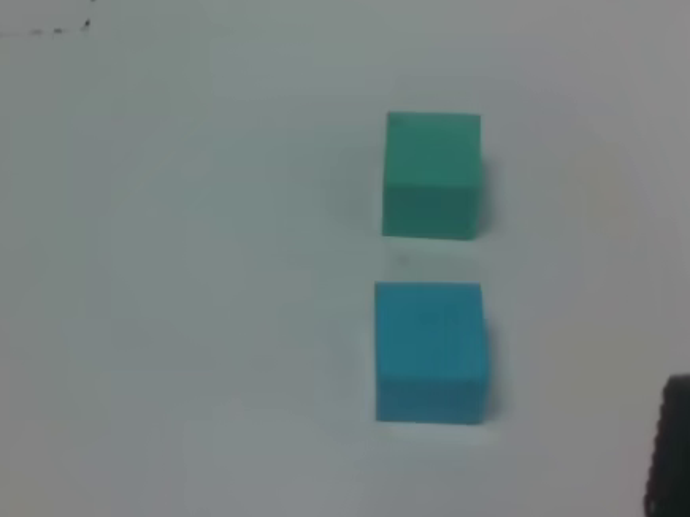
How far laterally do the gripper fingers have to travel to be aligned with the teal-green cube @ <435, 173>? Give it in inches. Right: 3.8 inches.
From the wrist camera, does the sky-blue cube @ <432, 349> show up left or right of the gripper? Right.
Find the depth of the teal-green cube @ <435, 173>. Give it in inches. ~15.8 inches.
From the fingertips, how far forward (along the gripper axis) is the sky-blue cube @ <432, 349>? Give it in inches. ~7.9 inches.
